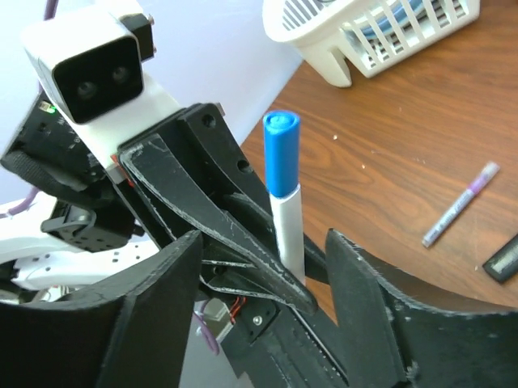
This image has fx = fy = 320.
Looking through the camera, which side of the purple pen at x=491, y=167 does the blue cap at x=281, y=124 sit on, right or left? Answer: left
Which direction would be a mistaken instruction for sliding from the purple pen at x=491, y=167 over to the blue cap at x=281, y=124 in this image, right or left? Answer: right
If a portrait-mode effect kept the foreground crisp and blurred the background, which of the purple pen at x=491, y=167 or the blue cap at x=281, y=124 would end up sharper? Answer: the blue cap
